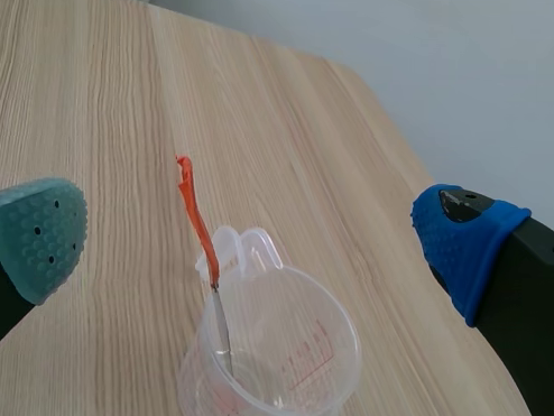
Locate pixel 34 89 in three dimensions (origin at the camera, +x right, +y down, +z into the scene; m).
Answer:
(-0.228, -0.112, 0.412)

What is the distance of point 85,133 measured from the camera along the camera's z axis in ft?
1.320

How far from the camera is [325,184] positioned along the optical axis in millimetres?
515

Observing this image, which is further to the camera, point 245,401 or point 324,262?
point 324,262

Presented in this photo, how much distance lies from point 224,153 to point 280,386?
0.828ft

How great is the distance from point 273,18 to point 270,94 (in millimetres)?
535

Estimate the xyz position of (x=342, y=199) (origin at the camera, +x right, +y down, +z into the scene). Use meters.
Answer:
(0.076, -0.011, 0.510)

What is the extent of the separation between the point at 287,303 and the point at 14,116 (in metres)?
0.290

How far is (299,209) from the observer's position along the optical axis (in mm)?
463

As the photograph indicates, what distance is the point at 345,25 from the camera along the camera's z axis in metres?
0.975

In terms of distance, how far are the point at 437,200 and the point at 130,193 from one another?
1.043 ft

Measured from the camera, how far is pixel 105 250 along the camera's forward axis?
0.330m

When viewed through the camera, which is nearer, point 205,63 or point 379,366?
point 379,366

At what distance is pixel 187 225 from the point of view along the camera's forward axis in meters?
0.381

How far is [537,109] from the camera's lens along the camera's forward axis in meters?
0.875

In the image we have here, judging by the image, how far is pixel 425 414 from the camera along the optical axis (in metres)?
0.354

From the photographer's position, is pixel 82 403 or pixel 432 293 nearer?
pixel 82 403

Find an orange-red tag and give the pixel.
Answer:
[192,213]
